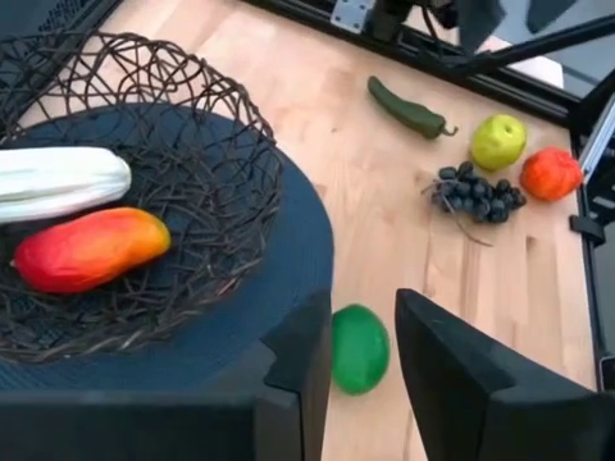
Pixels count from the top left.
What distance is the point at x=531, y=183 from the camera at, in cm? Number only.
58.0
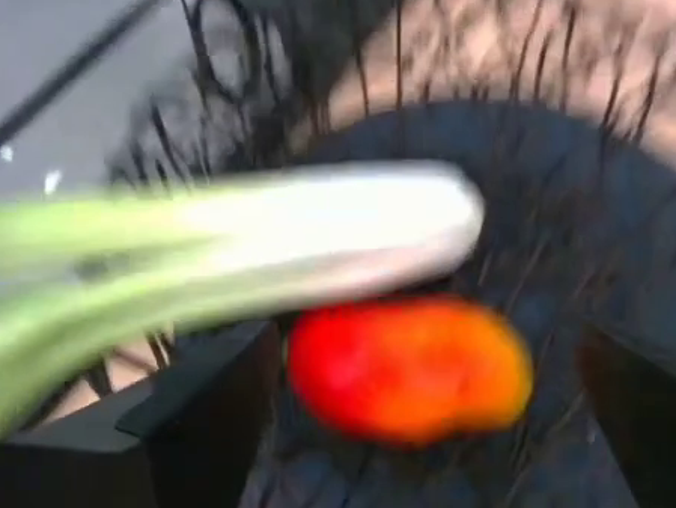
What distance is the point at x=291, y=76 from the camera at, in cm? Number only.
34.7
